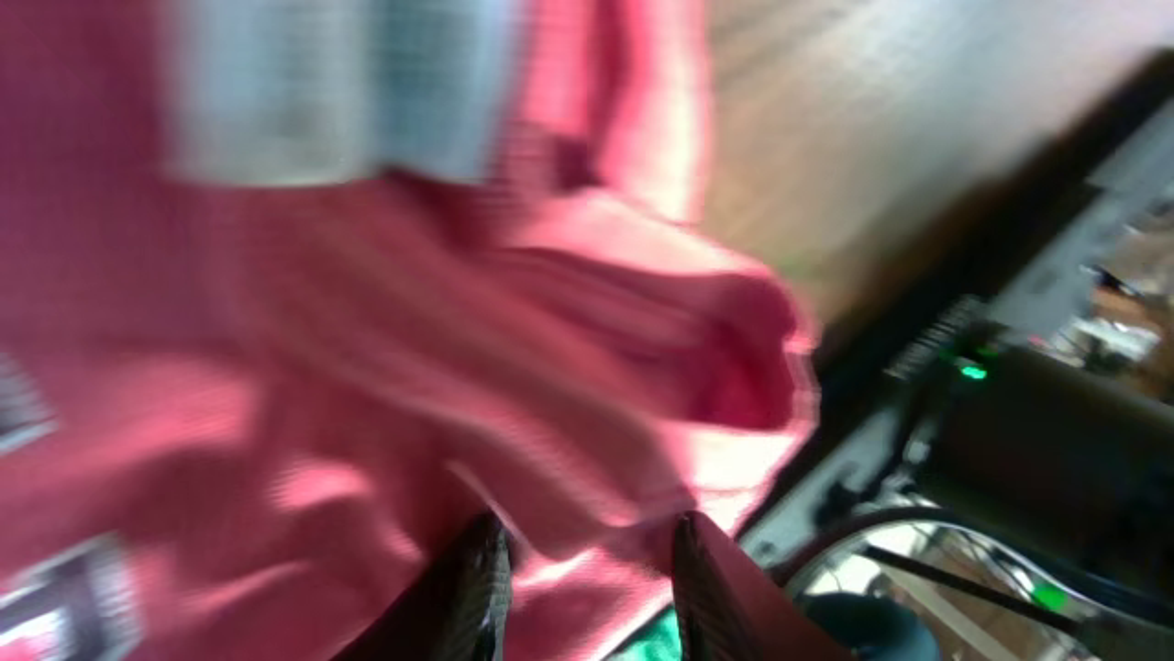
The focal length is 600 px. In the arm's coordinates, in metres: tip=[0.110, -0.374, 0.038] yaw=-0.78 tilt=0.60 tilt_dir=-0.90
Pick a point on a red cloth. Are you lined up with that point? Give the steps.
Red cloth: pixel (340, 364)
Going straight down, the gripper lands at: (554, 504)
Gap right in the image ≈ -0.025 m
Gap up in the image ≈ 0.025 m
Image right, in the arm's axes = (cos(yaw), sin(yaw)) = (cos(-0.78), sin(-0.78)) = (0.711, -0.703)
Image up, in the arm's axes = (-sin(yaw), cos(yaw)) = (0.703, 0.711)
Move = gap right × image right + gap up × image up = -0.025 × (0.711, -0.703) + 0.025 × (0.703, 0.711) = (0.000, 0.035) m
Goal = tip + move = (0.110, -0.374) + (0.000, 0.035) = (0.110, -0.339) m
Length of the move = √(0.000² + 0.035²) = 0.035 m
Lined up (within 0.02 m)? 0.035 ≥ 0.02, so no
